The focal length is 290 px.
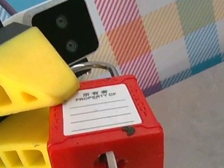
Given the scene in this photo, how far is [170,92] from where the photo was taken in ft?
2.154

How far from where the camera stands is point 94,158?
0.302 ft

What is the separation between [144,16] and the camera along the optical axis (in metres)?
0.669

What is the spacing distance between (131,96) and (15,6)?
1.790 feet

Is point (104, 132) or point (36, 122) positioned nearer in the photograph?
point (104, 132)

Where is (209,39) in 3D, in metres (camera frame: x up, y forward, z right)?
(0.109, 0.735, 0.245)

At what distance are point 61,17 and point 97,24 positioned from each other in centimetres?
45.8

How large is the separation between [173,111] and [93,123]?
509mm

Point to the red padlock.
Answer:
[105,131]

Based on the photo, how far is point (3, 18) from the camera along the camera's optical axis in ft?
1.919

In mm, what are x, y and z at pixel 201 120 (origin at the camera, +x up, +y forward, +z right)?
(-69, 532, 168)

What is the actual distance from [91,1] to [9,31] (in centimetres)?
51.5

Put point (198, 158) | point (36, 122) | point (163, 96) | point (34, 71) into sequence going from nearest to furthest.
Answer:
1. point (34, 71)
2. point (36, 122)
3. point (198, 158)
4. point (163, 96)

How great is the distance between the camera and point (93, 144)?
9.0cm

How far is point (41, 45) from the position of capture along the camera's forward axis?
0.123 meters

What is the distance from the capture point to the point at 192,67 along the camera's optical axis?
75.2cm

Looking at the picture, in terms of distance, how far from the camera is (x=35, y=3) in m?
0.600
